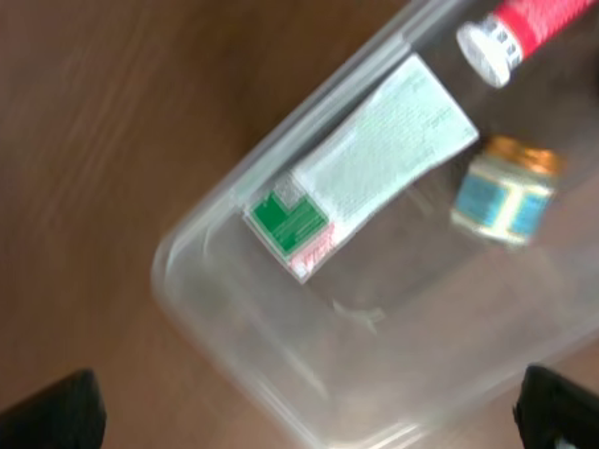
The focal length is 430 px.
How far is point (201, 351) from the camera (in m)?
0.305
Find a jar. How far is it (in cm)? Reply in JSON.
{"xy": [508, 186], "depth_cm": 19.8}
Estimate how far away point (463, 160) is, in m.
0.238
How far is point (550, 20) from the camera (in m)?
0.182
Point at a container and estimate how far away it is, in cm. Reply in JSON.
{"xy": [370, 350], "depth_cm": 28.2}
